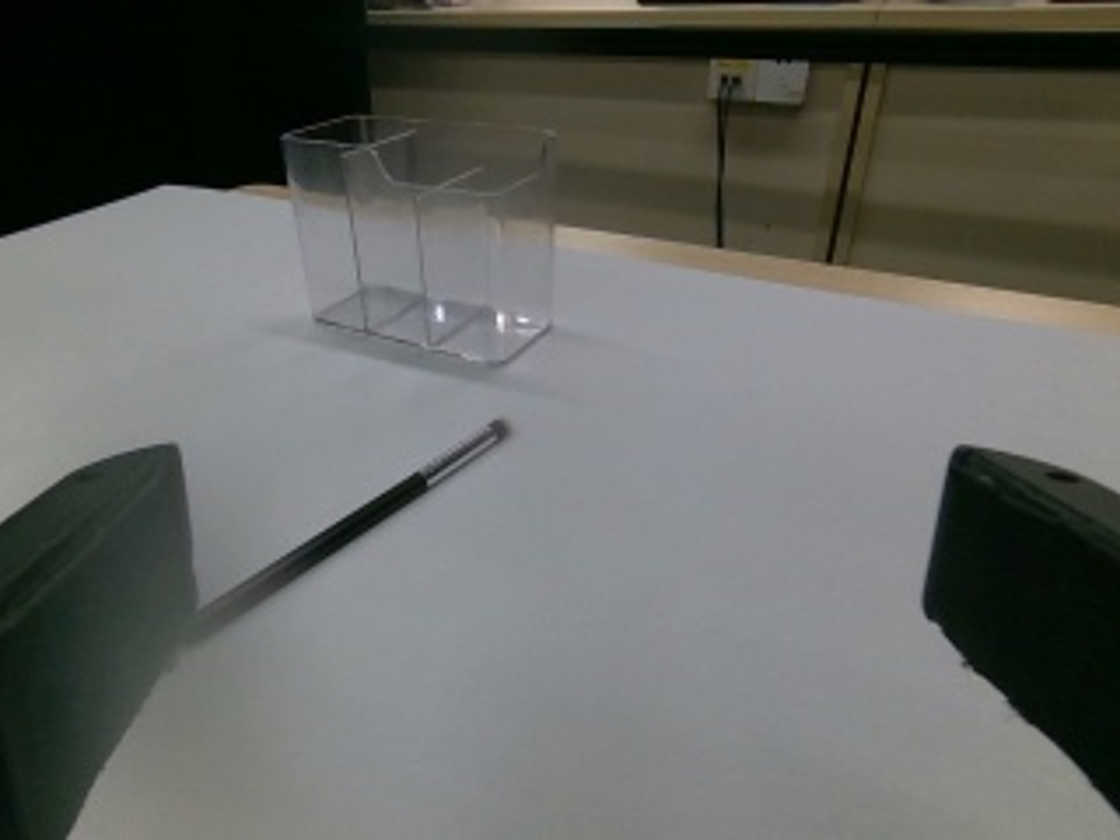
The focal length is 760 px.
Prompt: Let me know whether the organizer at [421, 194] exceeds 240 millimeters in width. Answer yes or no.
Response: No.

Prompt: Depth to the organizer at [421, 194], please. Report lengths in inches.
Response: 13.5 inches.

